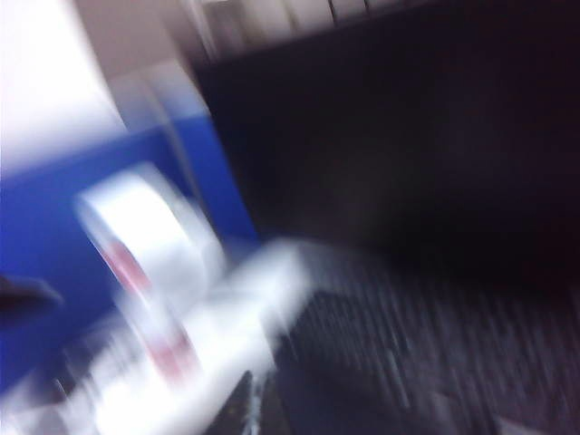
camera range to the point at (57,285): 0.790 m
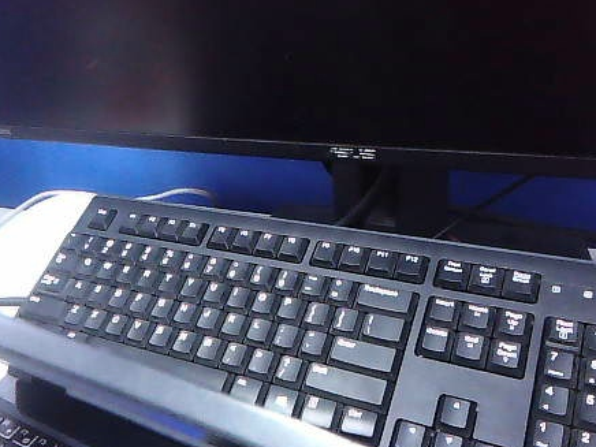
camera range to the point at (587,133): 0.293 m
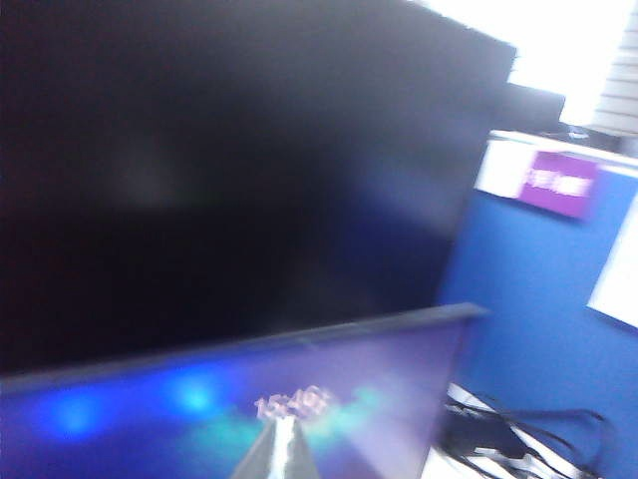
camera range to the point at (492,238): 0.780 m
